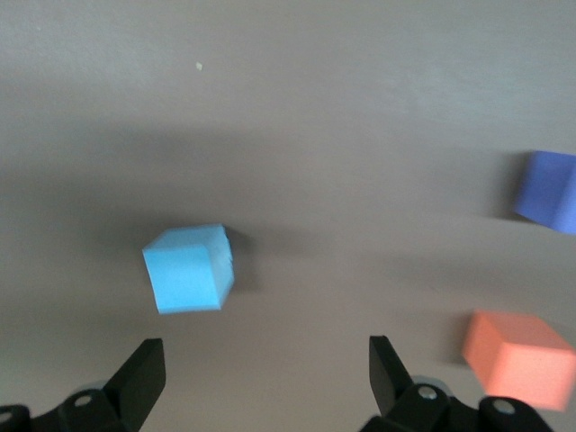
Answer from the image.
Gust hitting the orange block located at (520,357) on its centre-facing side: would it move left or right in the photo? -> right
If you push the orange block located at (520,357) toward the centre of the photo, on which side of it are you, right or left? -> right
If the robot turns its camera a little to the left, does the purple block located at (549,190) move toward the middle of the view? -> no
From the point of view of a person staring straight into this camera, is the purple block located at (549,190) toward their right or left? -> left
